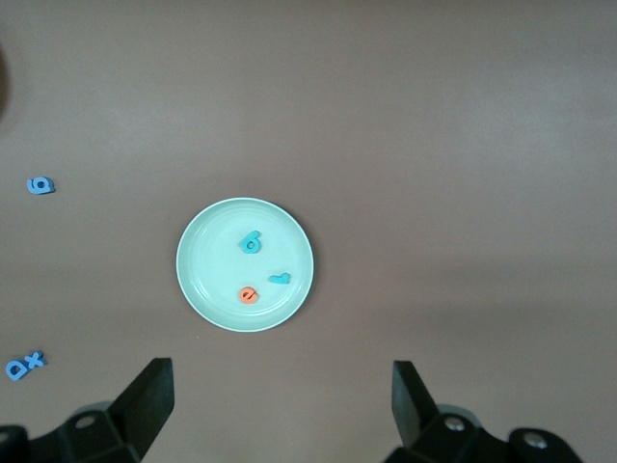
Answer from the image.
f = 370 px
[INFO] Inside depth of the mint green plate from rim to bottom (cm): 1.9 cm
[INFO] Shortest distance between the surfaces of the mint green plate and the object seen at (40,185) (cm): 20.6 cm
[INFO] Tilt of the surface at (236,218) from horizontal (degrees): 9°
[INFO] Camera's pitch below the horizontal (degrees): 82°
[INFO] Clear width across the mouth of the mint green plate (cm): 18.8 cm
